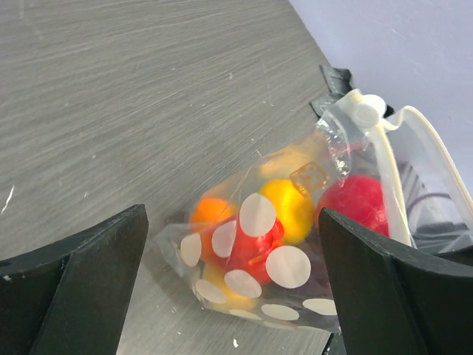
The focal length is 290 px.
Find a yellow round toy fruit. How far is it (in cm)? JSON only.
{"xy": [237, 302], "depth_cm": 23.9}
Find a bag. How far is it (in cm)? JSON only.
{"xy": [247, 253], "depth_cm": 21.3}
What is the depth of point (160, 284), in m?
0.300
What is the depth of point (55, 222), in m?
0.264
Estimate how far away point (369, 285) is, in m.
0.093
